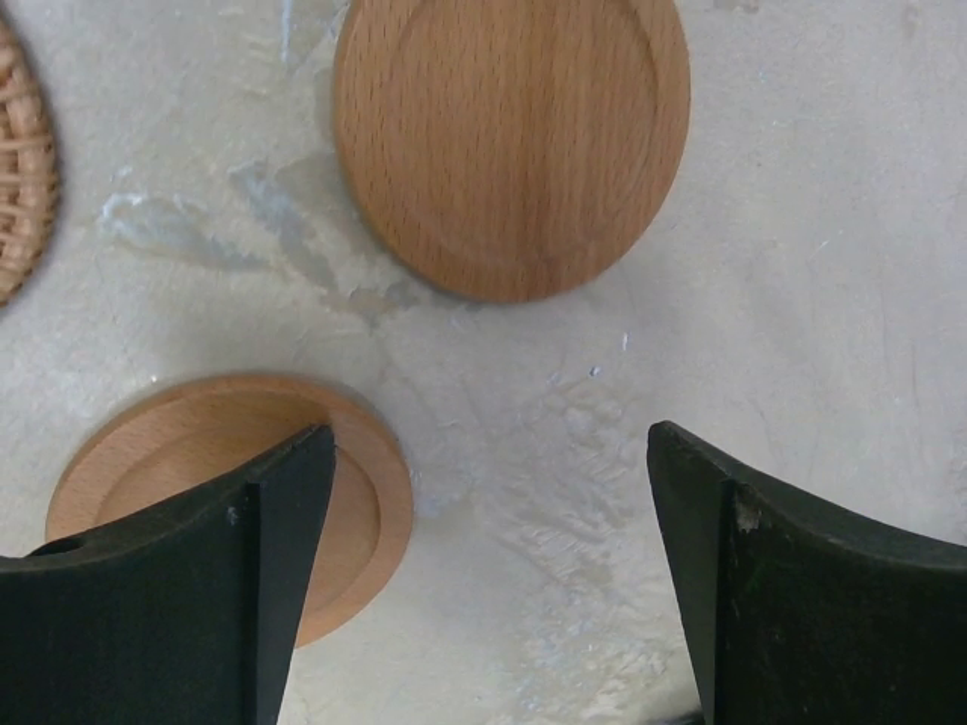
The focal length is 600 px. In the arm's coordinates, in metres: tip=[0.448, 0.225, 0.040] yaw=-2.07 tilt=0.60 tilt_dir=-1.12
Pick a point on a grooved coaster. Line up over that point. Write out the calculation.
Grooved coaster: at (511, 132)
Where the gripper would land: (458, 394)
Offset right in the image ≈ 0.013 m
Offset up in the image ≈ 0.071 m
Image right, in the arm's axes = (cos(yaw), sin(yaw)) = (cos(-2.07), sin(-2.07)) = (-0.479, -0.878)
Image up, in the arm's axes = (-sin(yaw), cos(yaw)) = (0.878, -0.479)
Move = offset right × image right + offset up × image up = 0.013 × (-0.479, -0.878) + 0.071 × (0.878, -0.479) = (0.056, -0.045) m
Target = tip + move = (0.448, 0.225) + (0.056, -0.045) = (0.504, 0.180) m
Length of the move = √(0.056² + (-0.045)²) = 0.072 m
Already lined up (within 0.02 m)? 0.072 ≥ 0.02, so no
